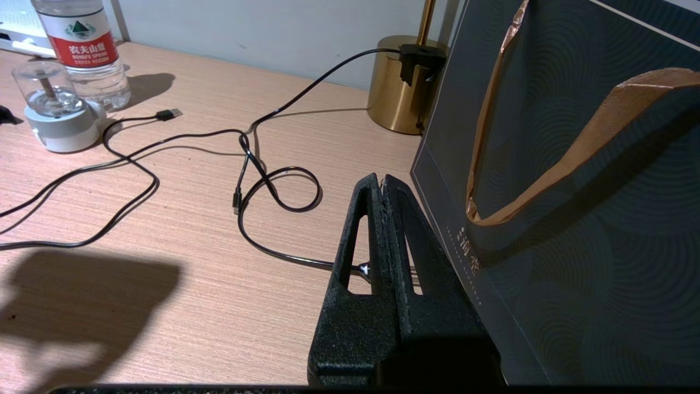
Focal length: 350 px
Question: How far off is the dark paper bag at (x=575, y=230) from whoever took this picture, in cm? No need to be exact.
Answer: 20 cm.

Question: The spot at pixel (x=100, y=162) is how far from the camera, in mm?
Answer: 393 mm.

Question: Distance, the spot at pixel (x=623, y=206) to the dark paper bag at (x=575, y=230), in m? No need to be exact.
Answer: 0.03 m.

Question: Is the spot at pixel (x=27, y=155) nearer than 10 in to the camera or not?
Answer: No.

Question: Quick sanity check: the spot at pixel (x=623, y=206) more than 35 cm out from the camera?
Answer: No.

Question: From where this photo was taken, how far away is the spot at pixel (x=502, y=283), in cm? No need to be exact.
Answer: 27 cm.

